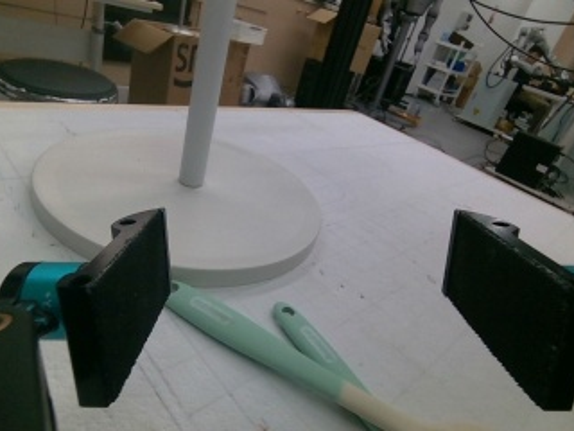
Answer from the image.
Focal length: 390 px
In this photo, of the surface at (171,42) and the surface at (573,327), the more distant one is the surface at (171,42).
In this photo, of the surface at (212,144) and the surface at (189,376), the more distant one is the surface at (212,144).
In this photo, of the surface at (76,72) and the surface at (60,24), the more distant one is the surface at (60,24).
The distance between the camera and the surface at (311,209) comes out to 0.315 m.
